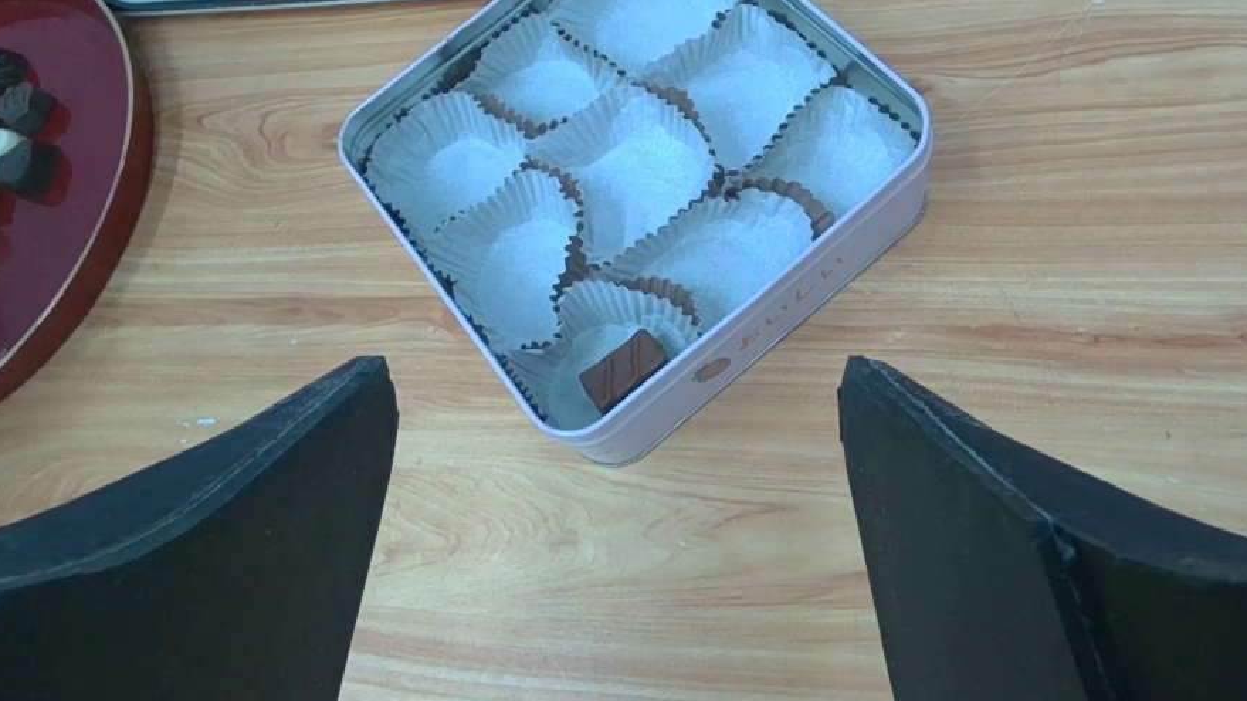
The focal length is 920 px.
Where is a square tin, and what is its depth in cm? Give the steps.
Position in the image: (788, 319)
Edges: (457, 316), (830, 19)
Size in the image = sqrt((830 - 457)^2 + (316 - 19)^2) = 477 px
Real size ≈ 18.9 cm
Distance = focal length * real size / size in the image = 920 * 18.9 / 477 = 36.5 cm
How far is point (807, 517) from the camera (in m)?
0.342
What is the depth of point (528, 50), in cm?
41.8
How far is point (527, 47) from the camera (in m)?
0.417
